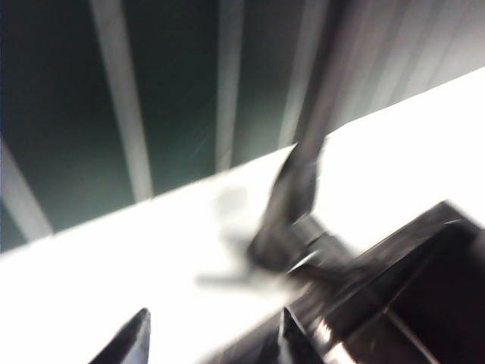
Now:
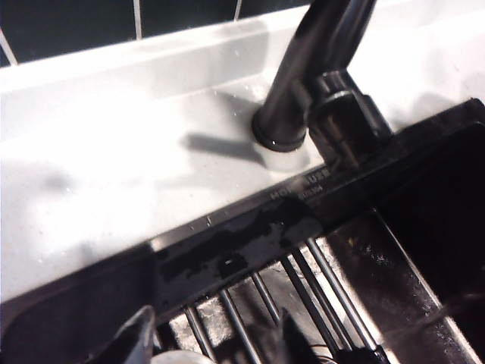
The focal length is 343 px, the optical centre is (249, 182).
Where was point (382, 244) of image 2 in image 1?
[399, 345]
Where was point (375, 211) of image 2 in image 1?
[386, 312]
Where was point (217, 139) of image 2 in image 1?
[222, 273]
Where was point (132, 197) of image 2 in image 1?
hidden
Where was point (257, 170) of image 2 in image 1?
[260, 297]
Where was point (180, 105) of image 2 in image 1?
[189, 247]
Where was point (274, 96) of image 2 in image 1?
[266, 234]
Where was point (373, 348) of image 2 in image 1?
out of view
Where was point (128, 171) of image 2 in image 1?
hidden
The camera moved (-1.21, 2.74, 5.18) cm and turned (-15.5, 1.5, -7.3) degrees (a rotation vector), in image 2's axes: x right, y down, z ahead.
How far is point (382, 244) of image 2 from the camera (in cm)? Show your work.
Same point in image 1: (399, 345)
Lens distortion: small
Without the rotation = (399, 345) rotated by (15.5, -1.5, 7.3) degrees = (362, 256)
Parallax in x = 362 - 382 = -20 px
Pixels from centre = 362 - 249 = 113 px
Depth = (focal length * move right - pixels from centre * move ahead) / parallax = (343 * (-1.21) - 113 * 5.18) / (-20) = (-415.03 - 585.34) / (-20) = -1000.37 / (-20) = 50.0 cm
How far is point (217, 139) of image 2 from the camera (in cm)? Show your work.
Same point in image 1: (222, 273)
Lens distortion: small
Without the rotation = (222, 273) rotated by (15.5, -1.5, 7.3) degrees = (209, 174)
Parallax in y = 174 - 139 = 35 px
Pixels from centre = 174 - 182 = -8 px
Depth = (focal length * move down - pixels from centre * move ahead) / parallax = (343 * 2.74 - (-8) * 5.18) / 35 = (939.82 - (-41.44)) / 35 = 981.26 / 35 = 28.0 cm
